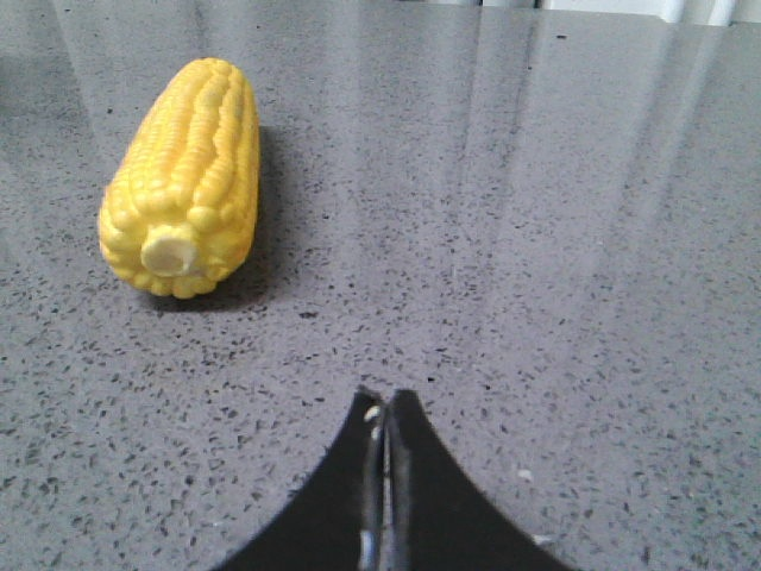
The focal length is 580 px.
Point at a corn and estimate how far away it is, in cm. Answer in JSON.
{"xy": [184, 173], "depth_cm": 18.7}
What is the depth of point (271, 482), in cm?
15.2
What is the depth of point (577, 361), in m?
0.194
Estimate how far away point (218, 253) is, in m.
0.190
